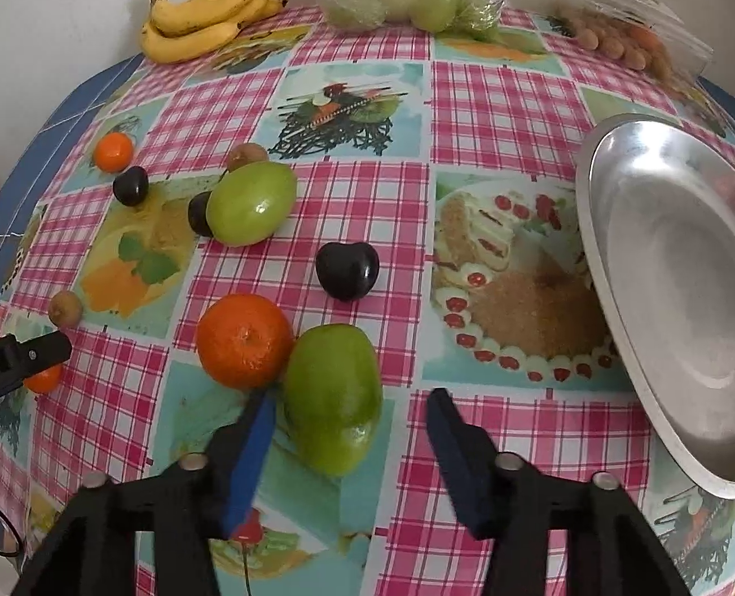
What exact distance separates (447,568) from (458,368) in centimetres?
8.9

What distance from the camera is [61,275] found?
0.201 metres

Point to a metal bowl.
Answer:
(699, 315)

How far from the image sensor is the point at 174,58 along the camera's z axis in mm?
307

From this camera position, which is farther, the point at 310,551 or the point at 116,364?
the point at 116,364

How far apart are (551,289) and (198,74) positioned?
1.258 ft

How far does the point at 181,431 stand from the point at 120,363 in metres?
0.064

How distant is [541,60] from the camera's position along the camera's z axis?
22.8 cm

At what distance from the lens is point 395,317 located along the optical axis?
158 mm

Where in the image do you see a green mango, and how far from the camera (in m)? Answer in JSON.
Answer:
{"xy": [332, 399], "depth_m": 0.115}

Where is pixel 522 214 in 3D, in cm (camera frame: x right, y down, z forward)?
(8.4, -4.5, 17.1)

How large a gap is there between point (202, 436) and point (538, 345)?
163 millimetres

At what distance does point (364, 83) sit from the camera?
232 millimetres

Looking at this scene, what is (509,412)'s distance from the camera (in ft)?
0.440

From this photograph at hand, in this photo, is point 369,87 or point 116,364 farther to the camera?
point 369,87

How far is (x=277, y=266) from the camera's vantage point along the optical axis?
176mm

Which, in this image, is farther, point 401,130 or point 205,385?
point 401,130

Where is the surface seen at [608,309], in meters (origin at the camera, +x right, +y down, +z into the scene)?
(0.094, 0.004, 0.112)

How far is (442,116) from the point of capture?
208mm
